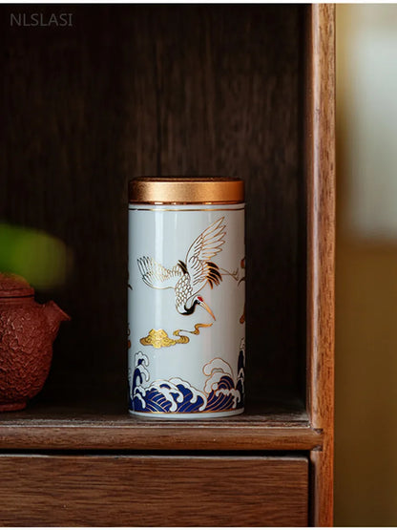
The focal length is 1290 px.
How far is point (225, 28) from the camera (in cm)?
86.6
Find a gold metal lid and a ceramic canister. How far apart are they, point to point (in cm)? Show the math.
Gold metal lid: at (186, 190), depth ~ 73.0 cm
Ceramic canister: at (187, 297), depth ~ 73.0 cm
Offset in the image plane ~ 6.0 cm
Depth offset = 73.0 - 73.0 = 0.0 cm
Distance = sqrt(offset in the image plane**2 + depth offset**2) = sqrt(6.0**2 + 0.0**2) = 6.0 cm
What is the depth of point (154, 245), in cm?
73.4
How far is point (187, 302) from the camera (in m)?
0.731
